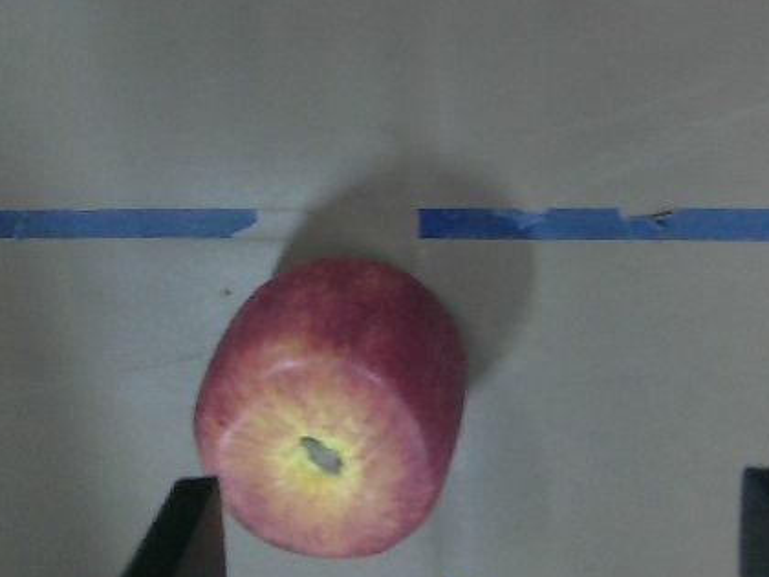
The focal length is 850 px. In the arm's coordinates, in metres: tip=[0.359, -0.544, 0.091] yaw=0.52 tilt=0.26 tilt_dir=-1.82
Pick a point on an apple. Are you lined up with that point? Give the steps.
Apple: pixel (334, 381)
Where the gripper would land: (517, 284)
Gap right in the picture ≈ -0.042 m
Gap up in the picture ≈ -0.005 m
Picture right, in the arm's axes = (cos(yaw), sin(yaw)) = (cos(0.52), sin(0.52)) = (0.868, 0.497)
Picture up, in the arm's axes = (-sin(yaw), cos(yaw)) = (-0.497, 0.868)
Move = gap right · picture right + gap up · picture up = -0.042 · (0.868, 0.497) + (-0.005) · (-0.497, 0.868) = (-0.034, -0.025) m
Target = tip + move = (0.359, -0.544) + (-0.034, -0.025) = (0.325, -0.569) m
Distance to move = √((-0.034)² + (-0.025)²) = 0.042 m
Lined up (within 0.02 m)? 0.042 ≥ 0.02, so no
